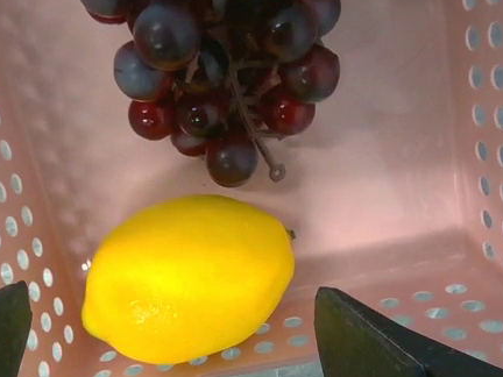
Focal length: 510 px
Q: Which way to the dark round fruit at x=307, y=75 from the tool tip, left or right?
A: Right.
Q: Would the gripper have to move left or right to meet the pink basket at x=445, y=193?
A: Right.
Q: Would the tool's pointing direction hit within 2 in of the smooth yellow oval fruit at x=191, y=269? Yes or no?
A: Yes.
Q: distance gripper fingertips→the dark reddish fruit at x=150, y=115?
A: 3.2 in.
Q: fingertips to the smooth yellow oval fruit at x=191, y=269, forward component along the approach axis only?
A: 1.1 in.
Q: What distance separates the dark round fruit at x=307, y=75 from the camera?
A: 6.8 in.
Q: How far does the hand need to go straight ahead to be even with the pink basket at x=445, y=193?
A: 3.2 in.
